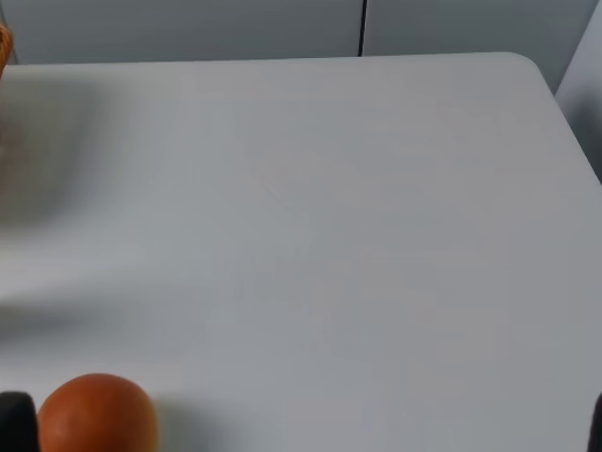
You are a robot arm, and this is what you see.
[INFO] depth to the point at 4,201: 51.7 cm.
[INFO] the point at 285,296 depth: 46.9 cm.
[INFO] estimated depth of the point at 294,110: 60.8 cm.
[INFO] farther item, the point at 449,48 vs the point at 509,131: The point at 449,48.
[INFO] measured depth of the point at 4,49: 54.8 cm.
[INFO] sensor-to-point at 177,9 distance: 72.7 cm.
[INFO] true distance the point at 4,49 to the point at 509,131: 41.1 cm.
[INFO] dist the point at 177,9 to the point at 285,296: 39.0 cm.
